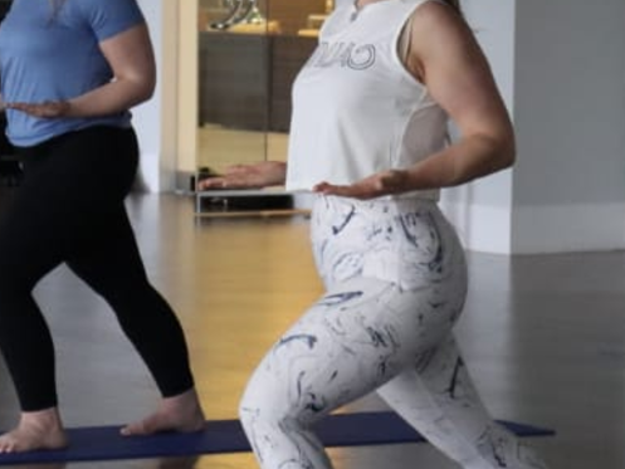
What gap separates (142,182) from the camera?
16735 millimetres

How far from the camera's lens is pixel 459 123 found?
4984mm

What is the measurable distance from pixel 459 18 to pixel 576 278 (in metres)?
7.30

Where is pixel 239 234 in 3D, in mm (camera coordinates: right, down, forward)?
(-381, 0, 14066)

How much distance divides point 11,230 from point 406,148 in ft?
7.61

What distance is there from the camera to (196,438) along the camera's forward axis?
24.6 ft

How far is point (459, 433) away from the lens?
5.23 m

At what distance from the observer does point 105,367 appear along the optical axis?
8.99 m

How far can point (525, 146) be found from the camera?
13.4 metres

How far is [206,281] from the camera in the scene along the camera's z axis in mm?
11774

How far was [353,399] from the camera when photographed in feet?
15.9

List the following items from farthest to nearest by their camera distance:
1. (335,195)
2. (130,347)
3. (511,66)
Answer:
(511,66), (130,347), (335,195)

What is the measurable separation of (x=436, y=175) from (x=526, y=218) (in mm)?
8594

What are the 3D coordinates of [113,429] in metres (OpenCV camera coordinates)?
(-0.56, 0.56, 7.65)

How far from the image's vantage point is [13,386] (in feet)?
27.8

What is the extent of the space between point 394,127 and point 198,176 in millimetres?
10283

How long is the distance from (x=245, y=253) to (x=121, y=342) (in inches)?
137

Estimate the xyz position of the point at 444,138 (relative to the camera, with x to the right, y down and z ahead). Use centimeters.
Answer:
(25, -18, 510)

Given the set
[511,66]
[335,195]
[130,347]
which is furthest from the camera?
[511,66]

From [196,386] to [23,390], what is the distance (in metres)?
1.38

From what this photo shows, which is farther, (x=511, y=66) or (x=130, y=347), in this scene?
(x=511, y=66)
